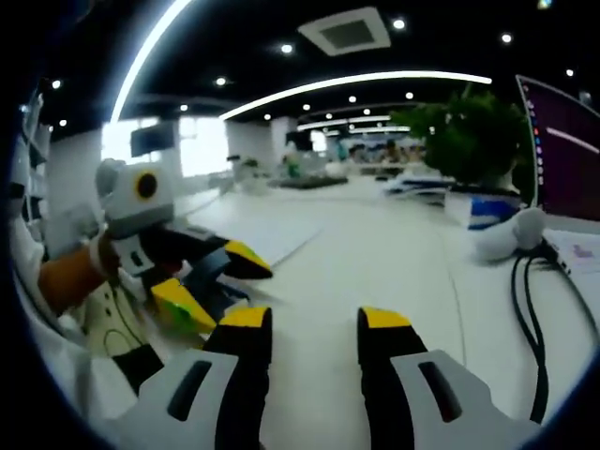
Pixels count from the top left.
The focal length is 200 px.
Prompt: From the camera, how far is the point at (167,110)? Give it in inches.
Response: 126.7 in

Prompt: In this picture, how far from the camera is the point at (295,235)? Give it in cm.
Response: 29.6 cm

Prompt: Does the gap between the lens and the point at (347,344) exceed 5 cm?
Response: yes

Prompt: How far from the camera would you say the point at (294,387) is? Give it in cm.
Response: 7.7 cm

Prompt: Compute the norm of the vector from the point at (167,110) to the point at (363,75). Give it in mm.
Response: 4393 mm

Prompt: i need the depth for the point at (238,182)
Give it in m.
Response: 0.839 m

